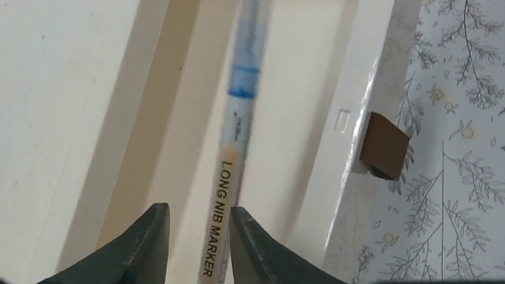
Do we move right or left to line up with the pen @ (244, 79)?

right

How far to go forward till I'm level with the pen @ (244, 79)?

0.02 meters

